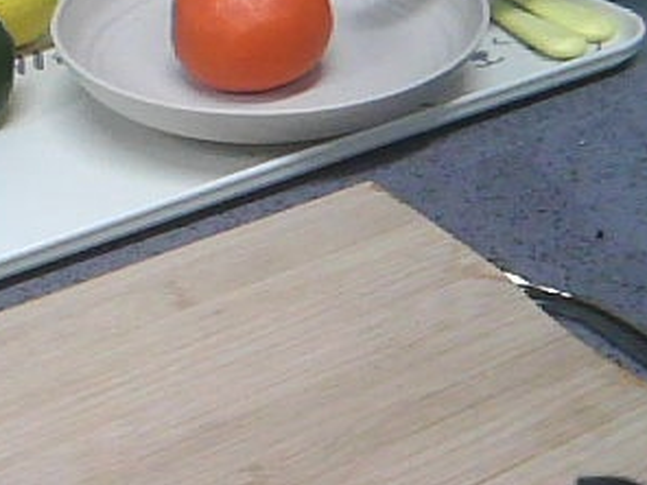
Operator: Quick one: depth of the spot at 556,267? Report lengths in inches.
Robot: 15.6
Operator: whats closer to the camera the spot at 429,25 or the spot at 84,291
Robot: spot at 84,291
Operator: How far from the camera would you say the spot at 285,18 is? Report lengths in inches.
Robot: 18.2
Operator: The spot at 215,77 or the spot at 516,411: which one is nearer the camera?
Robot: spot at 516,411
Operator: Can you tell how far the spot at 307,64 is from the camera? Report lengths in inches.
Robot: 19.0
Operator: Tell me the distance between the spot at 556,267 and the spot at 285,18. Report lengths in inches.
Robot: 6.2
